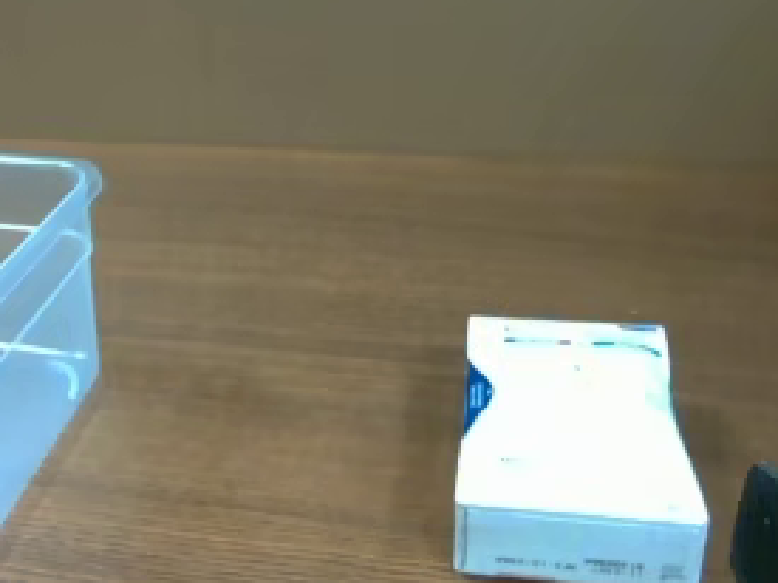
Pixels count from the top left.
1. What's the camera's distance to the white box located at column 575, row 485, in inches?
It's about 11.8 inches away.
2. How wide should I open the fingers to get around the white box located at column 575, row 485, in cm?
Something like 7.5 centimetres.
